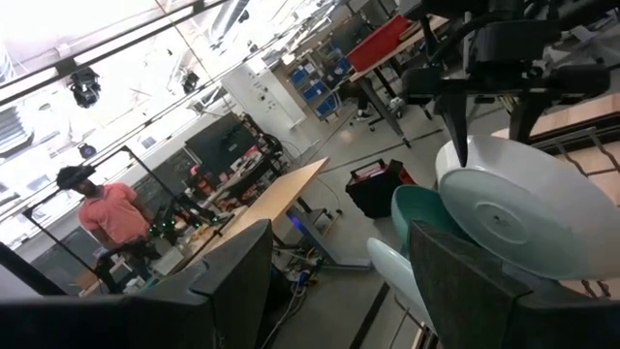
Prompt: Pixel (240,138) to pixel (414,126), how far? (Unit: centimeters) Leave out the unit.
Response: 209.4

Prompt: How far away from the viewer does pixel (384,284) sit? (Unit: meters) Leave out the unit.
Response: 2.006

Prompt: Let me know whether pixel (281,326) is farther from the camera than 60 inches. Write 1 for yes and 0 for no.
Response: 1

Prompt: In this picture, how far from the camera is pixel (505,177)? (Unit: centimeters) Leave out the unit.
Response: 31.0

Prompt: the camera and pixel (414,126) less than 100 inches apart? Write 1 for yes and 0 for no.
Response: 0

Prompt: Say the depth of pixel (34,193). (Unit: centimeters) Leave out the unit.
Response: 345.3

